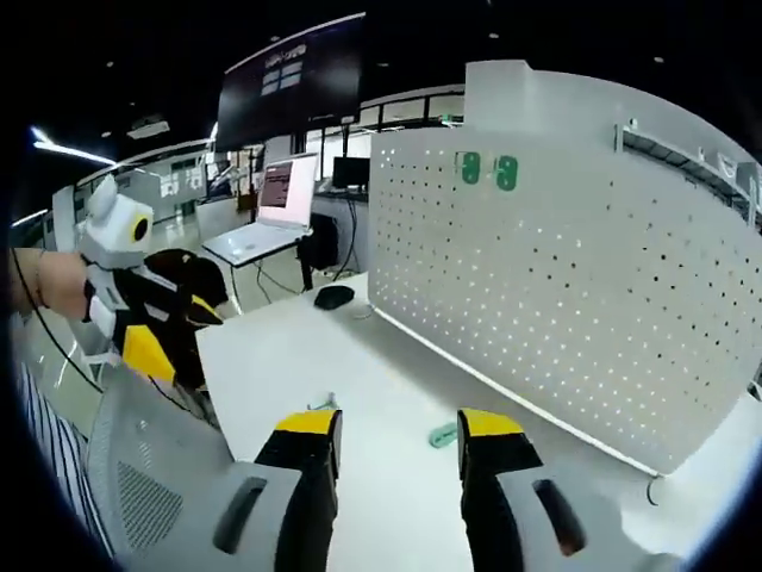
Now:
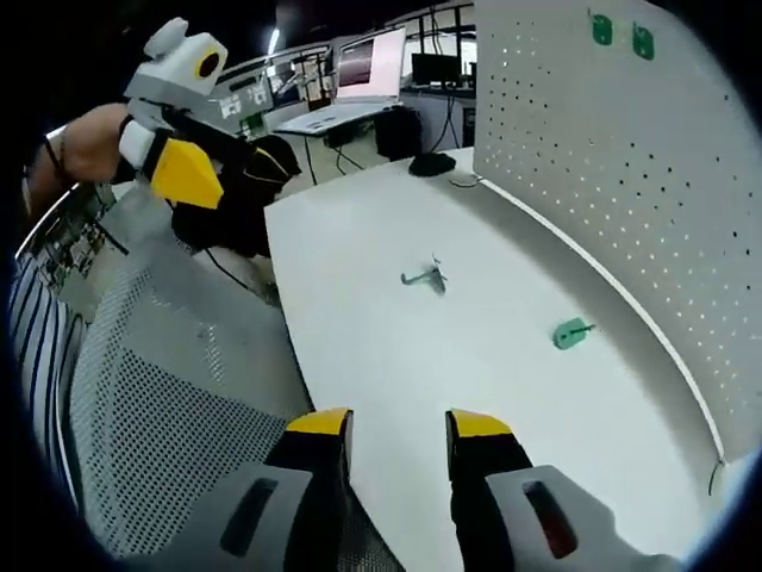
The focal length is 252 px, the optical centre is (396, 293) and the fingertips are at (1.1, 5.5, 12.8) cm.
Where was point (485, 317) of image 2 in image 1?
[372, 433]
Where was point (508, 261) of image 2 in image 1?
[392, 385]
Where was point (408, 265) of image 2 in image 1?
[312, 396]
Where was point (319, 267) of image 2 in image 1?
[246, 397]
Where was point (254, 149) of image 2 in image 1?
[191, 298]
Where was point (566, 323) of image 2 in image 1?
[439, 428]
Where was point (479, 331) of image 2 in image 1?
[368, 444]
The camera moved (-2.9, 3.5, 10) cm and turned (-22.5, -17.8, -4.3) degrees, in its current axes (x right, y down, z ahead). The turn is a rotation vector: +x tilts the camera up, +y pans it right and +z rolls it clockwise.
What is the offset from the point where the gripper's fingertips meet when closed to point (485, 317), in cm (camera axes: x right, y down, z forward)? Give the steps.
Match in image 1: (372, 433)
Lens distortion: too large to triangulate
Estimated depth: about 23.8 cm
Right of the camera: about 8.8 cm
Down from the camera: about 2.4 cm
From the fingertips = (right, down, depth) - fingertips = (8.8, 2.4, 23.8) - (1.1, 5.5, 12.8) = (7.7, -3.1, 11.0) cm
Is that point where the fingertips would close? no
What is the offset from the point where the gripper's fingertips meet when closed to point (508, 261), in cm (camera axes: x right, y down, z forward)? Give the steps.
Match in image 1: (392, 385)
Lens distortion: too large to triangulate
Estimated depth: about 28.5 cm
Right of the camera: about 13.7 cm
Down from the camera: about -3.9 cm
From the fingertips = (right, down, depth) - fingertips = (13.7, -3.9, 28.5) - (1.1, 5.5, 12.8) = (12.6, -9.4, 15.7) cm
Is that point where the fingertips would close? no
